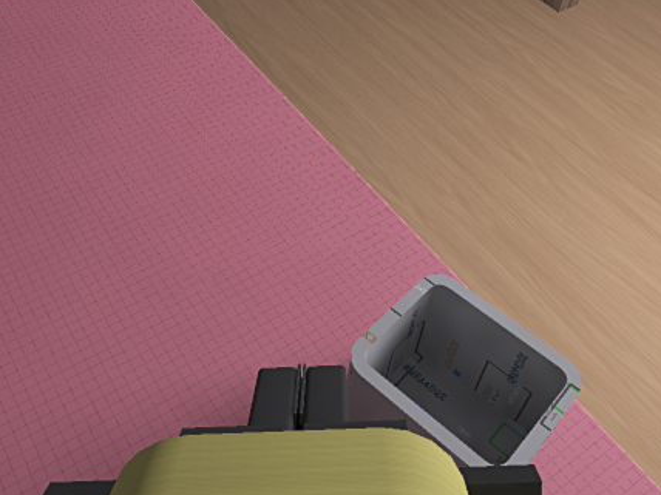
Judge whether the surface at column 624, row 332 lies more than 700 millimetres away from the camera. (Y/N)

Y

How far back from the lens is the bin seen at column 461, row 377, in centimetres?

The depth is 48.1 centimetres.

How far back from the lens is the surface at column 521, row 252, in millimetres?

1688 millimetres, roughly.

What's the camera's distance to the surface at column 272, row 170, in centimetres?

Depth: 59.9 centimetres.

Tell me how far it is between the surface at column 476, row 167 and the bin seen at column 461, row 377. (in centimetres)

Best guess: 144.2 centimetres.

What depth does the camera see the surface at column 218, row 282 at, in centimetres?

Maybe 52.4 centimetres.

